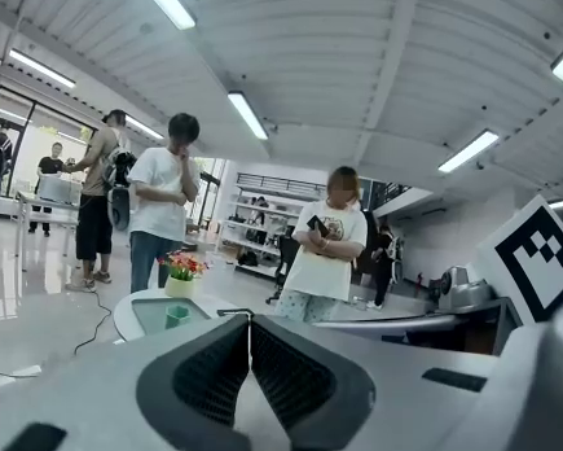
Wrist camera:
Tell me the distance from the viewpoint to the cup at (175, 315). [m] Return JSON.

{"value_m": 0.44}

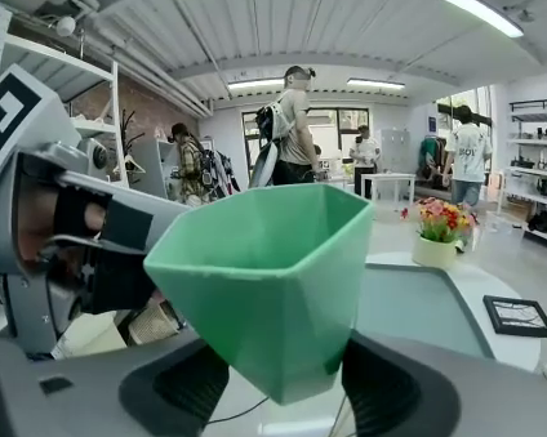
Tell me the distance from the viewpoint to the point at (367, 66). [m] Return JSON.

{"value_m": 2.75}

